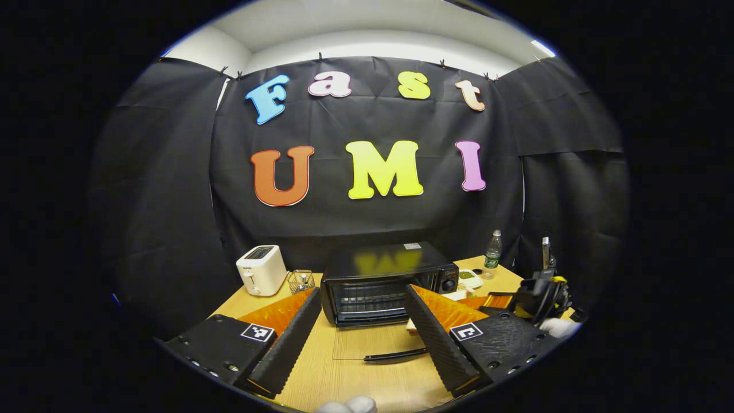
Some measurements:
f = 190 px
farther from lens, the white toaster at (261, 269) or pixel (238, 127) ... pixel (238, 127)
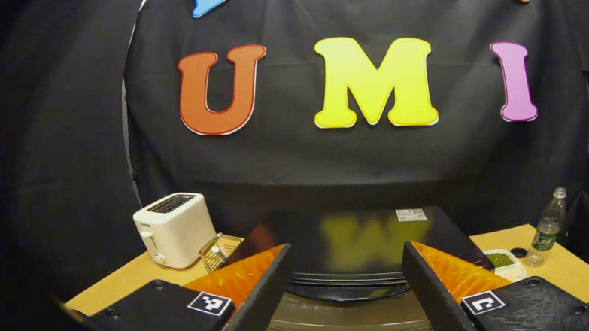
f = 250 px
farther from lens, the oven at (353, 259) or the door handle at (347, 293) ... the oven
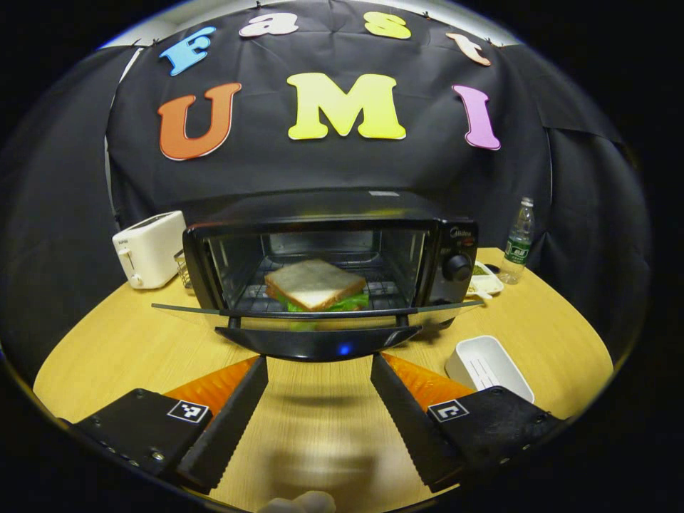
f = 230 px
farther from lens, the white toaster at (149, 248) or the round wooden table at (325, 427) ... the white toaster
